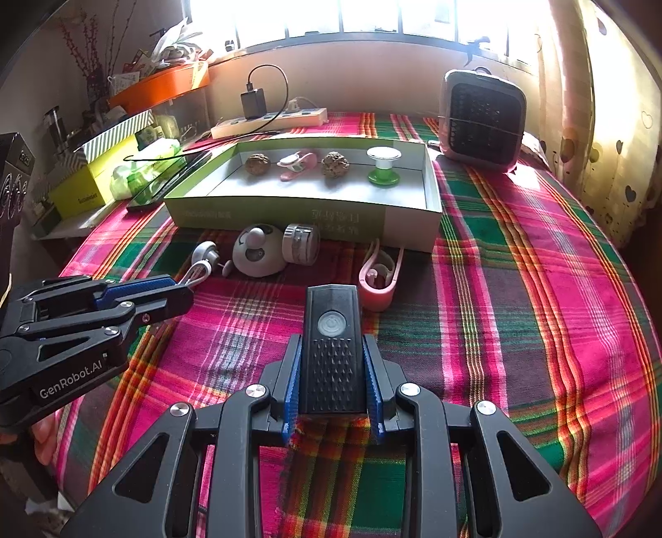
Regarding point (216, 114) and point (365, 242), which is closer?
point (365, 242)

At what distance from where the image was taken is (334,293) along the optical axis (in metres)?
0.12

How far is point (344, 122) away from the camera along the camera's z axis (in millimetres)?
438

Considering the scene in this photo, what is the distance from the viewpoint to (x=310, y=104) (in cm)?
48.7

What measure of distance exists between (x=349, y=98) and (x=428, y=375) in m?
0.62

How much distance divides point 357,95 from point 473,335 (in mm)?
603

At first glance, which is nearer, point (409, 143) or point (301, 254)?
point (301, 254)

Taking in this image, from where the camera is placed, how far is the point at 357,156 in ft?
0.88

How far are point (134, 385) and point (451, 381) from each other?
188mm

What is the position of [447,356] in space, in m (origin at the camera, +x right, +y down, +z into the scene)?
(0.064, 0.043, 0.122)

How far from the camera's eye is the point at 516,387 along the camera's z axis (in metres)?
0.10

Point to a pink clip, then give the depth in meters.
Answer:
(381, 275), 0.150 meters

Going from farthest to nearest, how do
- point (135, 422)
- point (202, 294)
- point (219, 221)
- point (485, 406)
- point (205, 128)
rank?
point (205, 128), point (219, 221), point (202, 294), point (135, 422), point (485, 406)

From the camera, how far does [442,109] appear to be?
0.25 m

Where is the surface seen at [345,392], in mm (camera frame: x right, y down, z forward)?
(6, 45, 92)

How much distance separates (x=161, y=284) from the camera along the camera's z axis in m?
0.14

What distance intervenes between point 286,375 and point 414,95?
0.64 m

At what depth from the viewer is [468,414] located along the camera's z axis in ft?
0.22

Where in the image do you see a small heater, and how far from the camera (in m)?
[482,120], 0.225 m
